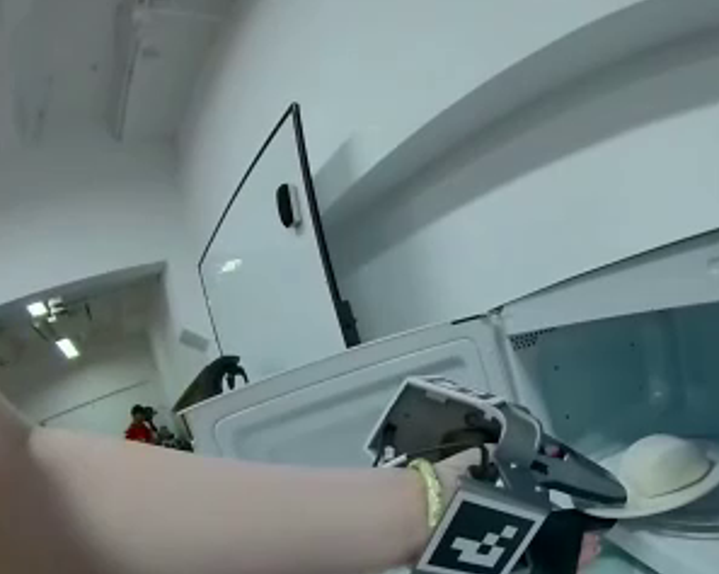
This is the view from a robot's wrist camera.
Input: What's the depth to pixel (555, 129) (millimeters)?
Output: That's 774 millimeters.
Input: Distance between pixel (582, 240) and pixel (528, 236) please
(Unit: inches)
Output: Somewhere around 5.4 inches.
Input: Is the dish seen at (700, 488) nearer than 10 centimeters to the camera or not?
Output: no
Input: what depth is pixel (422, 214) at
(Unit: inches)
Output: Looks like 44.3 inches.
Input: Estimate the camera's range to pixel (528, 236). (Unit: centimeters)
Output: Pixel (528, 236) sits about 83.7 centimeters away.
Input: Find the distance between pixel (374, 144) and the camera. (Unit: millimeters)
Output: The depth is 1058 millimeters.
